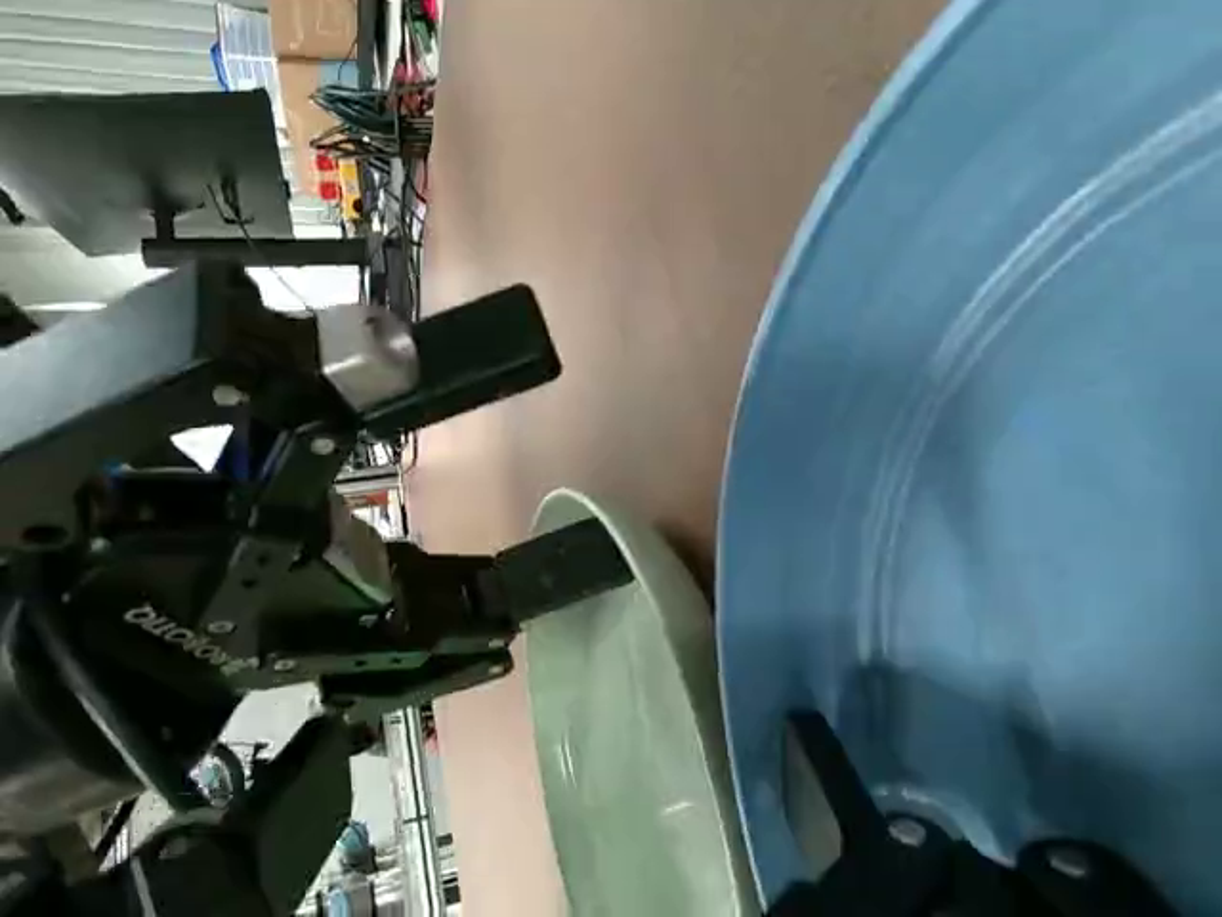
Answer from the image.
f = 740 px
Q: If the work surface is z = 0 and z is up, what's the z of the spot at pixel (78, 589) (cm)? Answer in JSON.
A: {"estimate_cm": 15.7}
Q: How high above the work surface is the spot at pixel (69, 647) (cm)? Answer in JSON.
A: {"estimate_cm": 16.1}
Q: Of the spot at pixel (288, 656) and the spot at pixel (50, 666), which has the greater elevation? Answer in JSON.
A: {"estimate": "spot at pixel (50, 666)"}
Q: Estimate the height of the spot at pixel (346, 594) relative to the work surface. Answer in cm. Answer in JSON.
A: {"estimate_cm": 9.8}
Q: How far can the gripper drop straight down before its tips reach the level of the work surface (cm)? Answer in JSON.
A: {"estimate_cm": 5.4}
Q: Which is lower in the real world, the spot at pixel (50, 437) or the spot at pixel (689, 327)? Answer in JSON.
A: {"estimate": "spot at pixel (689, 327)"}
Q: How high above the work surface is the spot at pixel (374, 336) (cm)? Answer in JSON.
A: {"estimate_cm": 8.5}
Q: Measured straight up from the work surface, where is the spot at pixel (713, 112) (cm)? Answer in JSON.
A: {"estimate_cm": 0.0}
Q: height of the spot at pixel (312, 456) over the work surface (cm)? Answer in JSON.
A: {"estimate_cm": 10.0}
